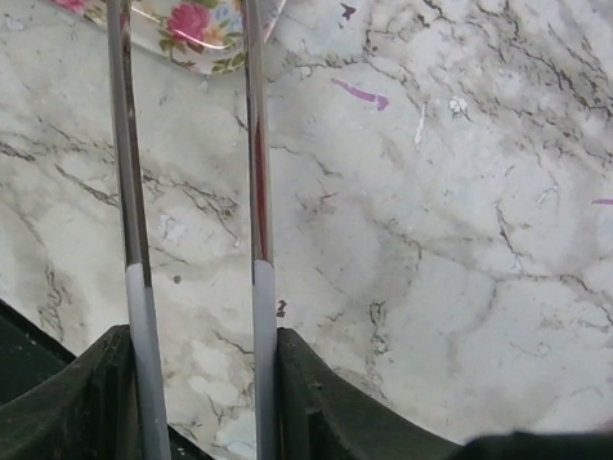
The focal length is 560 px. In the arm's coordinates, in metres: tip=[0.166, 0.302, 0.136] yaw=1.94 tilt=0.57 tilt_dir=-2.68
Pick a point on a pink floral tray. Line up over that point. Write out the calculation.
Pink floral tray: at (188, 22)
Where the gripper would land: (232, 228)
Gap right in the image ≈ -0.017 m
Gap up in the image ≈ 0.090 m
Image right, in the arm's axes = (cos(yaw), sin(yaw)) = (cos(1.94), sin(1.94)) = (-0.361, 0.933)
Image up, in the arm's axes = (-sin(yaw), cos(yaw)) = (-0.933, -0.361)
Move = gap right * image right + gap up * image up = -0.017 * (-0.361, 0.933) + 0.090 * (-0.933, -0.361) = (-0.078, -0.048) m
New position = tip + move = (0.166, 0.302) + (-0.078, -0.048) = (0.088, 0.254) m
Length of the move = sqrt((-0.078)^2 + (-0.048)^2) = 0.092 m
Lined up before moving (within 0.02 m)? 0.092 >= 0.02, so no
